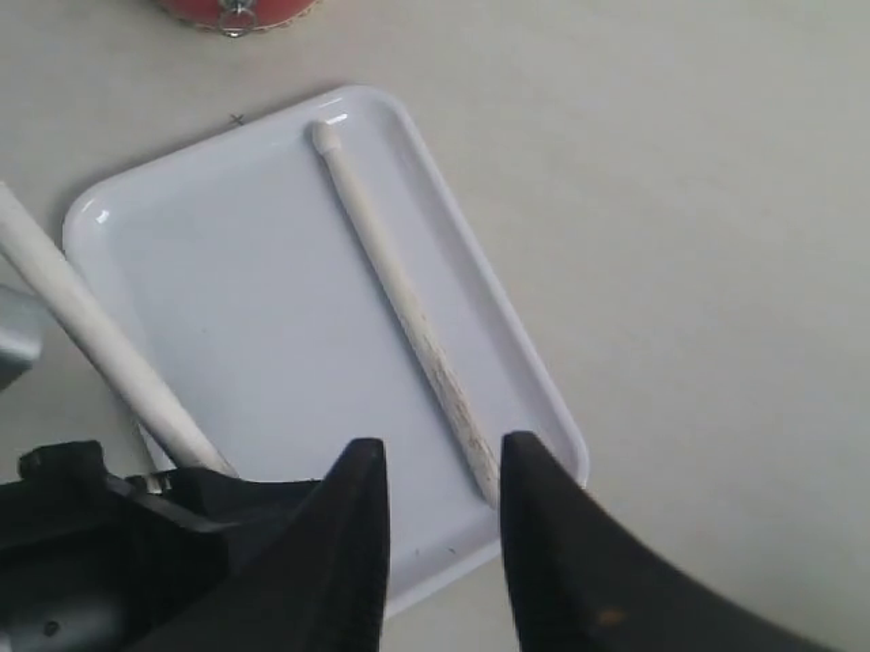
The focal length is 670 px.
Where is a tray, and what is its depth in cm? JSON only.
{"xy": [219, 250], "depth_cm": 36.5}
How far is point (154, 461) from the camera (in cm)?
33.5
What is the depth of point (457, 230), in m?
0.378
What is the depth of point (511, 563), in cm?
10.8
